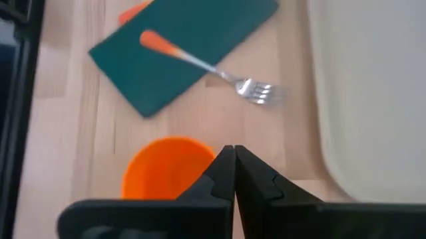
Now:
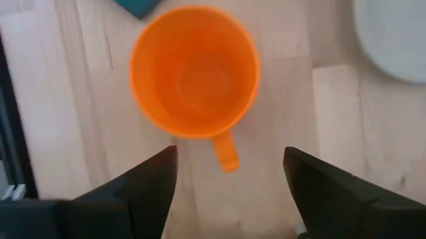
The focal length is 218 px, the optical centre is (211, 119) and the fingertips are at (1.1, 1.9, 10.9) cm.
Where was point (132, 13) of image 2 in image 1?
[140, 112]
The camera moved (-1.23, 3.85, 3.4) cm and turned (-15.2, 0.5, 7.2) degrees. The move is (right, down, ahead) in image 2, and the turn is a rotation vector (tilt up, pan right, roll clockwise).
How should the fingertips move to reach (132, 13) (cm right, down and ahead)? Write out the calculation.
Same point in image 1: (140, 112)
Lens distortion: small
Without the rotation = (140, 112) rotated by (15.2, -0.5, -7.2) degrees = (131, 62)
Shift in y = 62 - 13 = 49 px
Pixels from centre = 62 - 119 = -57 px
Depth = (focal length × move down - pixels from centre × move ahead) / shift = (218 × 3.85 - (-57) × 3.4) / 49 = (839.3 - (-193.8)) / 49 = 1033.1 / 49 = 21.1 cm
Right of the camera = (x - centre x) × depth / focal length = (132 - 211) × 21.1 / 218 = -7.6 cm
Down from the camera = (y - centre y) × depth / focal length = (13 - 119) × 21.1 / 218 = -10.3 cm
Offset = (right, down, depth) - fingertips = (-7.6, -10.3, 21.1) - (1.1, 1.9, 10.9) = (-8.7, -12.2, 10.2) cm
Between the fingers? no
